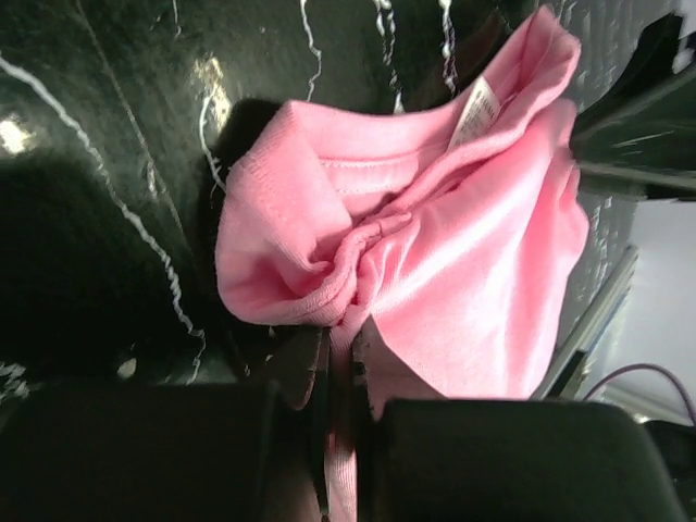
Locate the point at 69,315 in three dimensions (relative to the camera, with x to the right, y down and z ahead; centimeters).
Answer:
(-6.4, 1.2, 9.6)

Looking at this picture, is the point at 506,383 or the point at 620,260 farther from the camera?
the point at 620,260

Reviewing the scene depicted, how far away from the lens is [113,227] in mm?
98

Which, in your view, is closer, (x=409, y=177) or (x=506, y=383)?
(x=409, y=177)

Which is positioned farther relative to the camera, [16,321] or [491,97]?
[491,97]

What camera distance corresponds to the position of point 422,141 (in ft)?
0.531

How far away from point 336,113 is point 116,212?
0.068 meters

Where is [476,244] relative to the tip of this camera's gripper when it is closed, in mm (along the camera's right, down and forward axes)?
(51, -27, 14)

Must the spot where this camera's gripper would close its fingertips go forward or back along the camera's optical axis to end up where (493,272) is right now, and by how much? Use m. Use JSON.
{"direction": "forward", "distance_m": 0.021}

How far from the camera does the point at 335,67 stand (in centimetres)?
13.0

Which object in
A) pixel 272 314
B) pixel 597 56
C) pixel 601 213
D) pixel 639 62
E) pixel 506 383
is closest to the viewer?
pixel 272 314

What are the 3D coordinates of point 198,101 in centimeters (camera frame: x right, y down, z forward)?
(-3.7, -4.0, 10.3)

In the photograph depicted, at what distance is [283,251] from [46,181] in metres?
0.056

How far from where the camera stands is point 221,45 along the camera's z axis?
0.339 feet

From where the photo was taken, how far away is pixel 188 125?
0.339ft

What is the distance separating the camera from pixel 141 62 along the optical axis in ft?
0.302

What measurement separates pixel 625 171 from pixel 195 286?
17.3cm

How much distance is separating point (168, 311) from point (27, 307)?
0.031 m

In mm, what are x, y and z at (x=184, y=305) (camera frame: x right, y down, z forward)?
(-46, 11, 117)

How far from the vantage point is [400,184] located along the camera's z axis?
0.515ft

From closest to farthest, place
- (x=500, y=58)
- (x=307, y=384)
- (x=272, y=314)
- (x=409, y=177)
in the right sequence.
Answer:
(x=307, y=384) < (x=272, y=314) < (x=409, y=177) < (x=500, y=58)

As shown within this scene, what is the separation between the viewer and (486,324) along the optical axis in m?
0.180

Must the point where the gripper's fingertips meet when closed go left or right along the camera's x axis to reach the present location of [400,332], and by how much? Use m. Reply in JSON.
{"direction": "right", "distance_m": 0.019}

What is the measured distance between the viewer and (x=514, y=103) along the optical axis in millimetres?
179

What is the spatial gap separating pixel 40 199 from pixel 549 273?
8.04 inches

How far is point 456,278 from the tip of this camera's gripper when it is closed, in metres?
0.046

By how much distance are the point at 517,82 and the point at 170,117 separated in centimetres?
15.7
